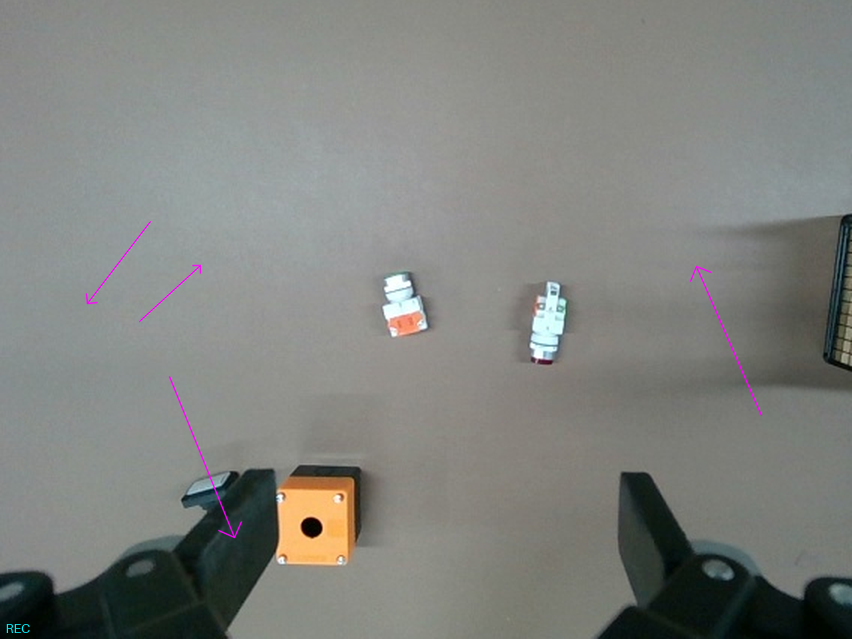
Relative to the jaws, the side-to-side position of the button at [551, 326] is 3in right.
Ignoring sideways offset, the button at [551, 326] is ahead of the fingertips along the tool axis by 16in.
